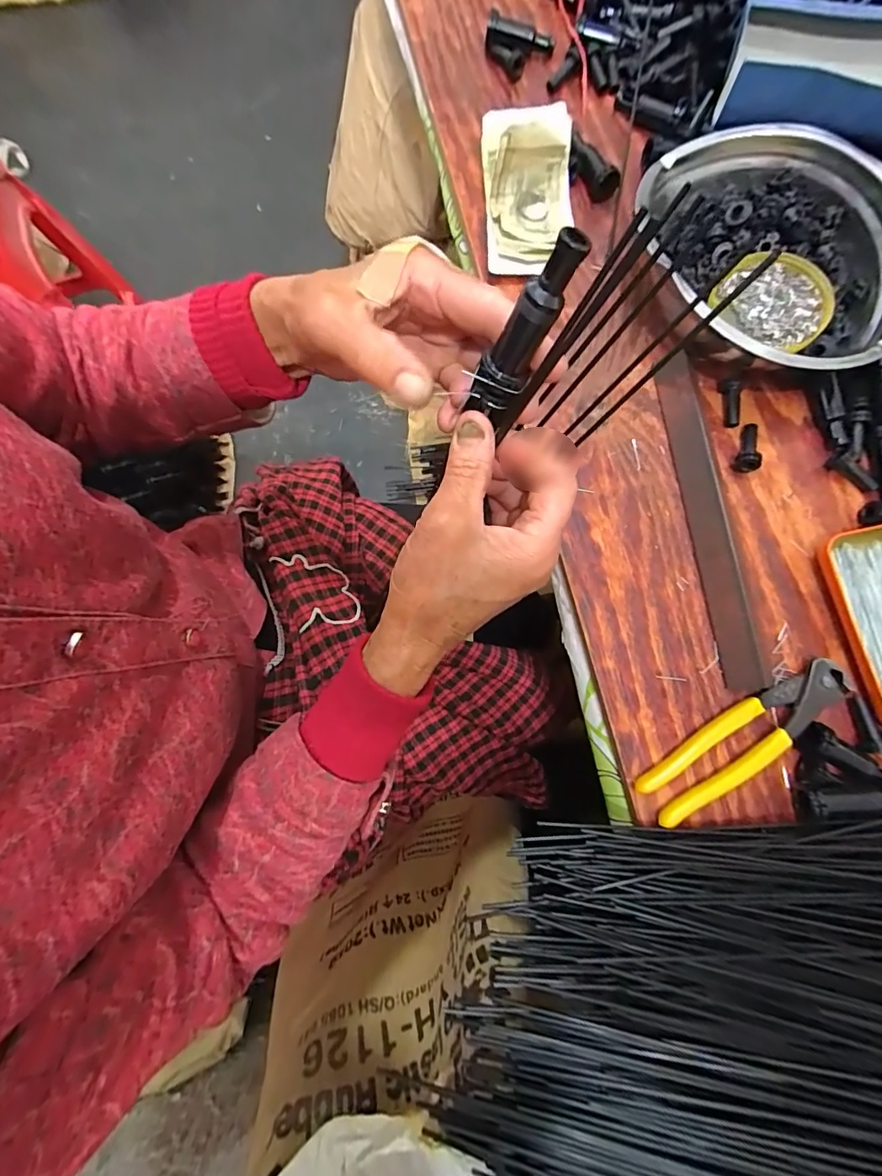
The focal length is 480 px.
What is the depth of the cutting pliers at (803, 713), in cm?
33.7
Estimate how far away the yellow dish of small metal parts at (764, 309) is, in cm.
36.6
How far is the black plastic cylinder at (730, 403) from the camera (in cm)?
39.3
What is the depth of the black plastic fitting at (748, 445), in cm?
37.7
